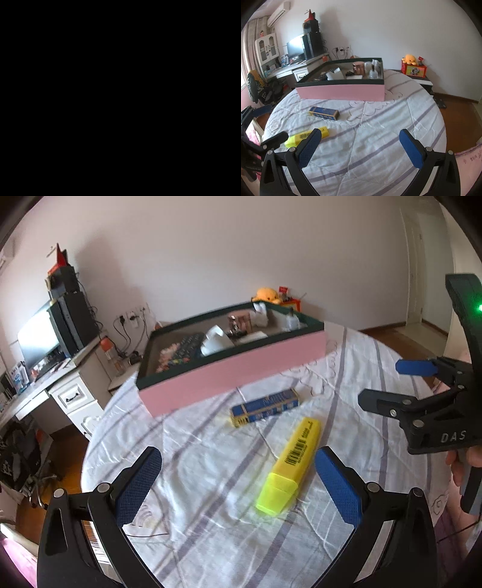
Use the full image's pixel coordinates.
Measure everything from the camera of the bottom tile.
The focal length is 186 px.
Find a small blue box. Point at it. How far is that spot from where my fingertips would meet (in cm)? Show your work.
Where the fingertips would meet: pixel (235, 442), depth ≈ 13.1 cm
Small blue box: pixel (264, 406), depth ≈ 19.8 cm
Forward = object depth − fingertip depth = 19.8 − 13.1 = 6.7 cm
Right of the fingertips ≈ 3.1 cm
Down from the fingertips ≈ -2.1 cm
Total distance = √(forward² + right² + down²) = √(6.7² + 3.1² + (-2.1)²) = 7.7 cm
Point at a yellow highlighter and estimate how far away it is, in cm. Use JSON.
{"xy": [290, 465], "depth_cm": 13.8}
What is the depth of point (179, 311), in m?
1.175
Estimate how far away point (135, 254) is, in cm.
83.1
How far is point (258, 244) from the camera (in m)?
1.025
